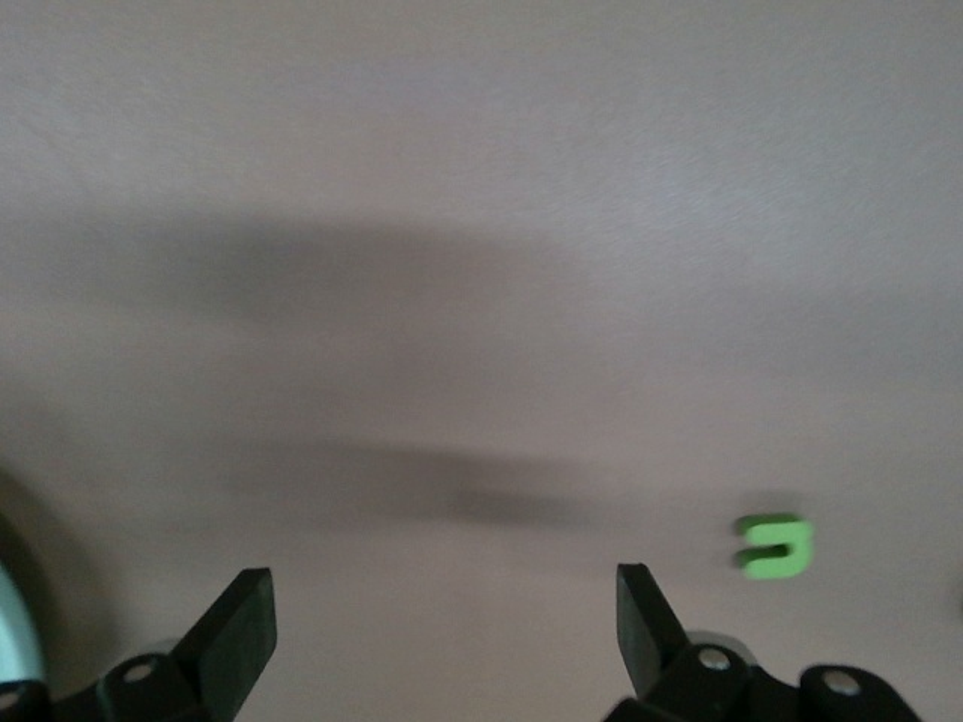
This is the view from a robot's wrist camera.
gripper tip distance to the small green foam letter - 14cm
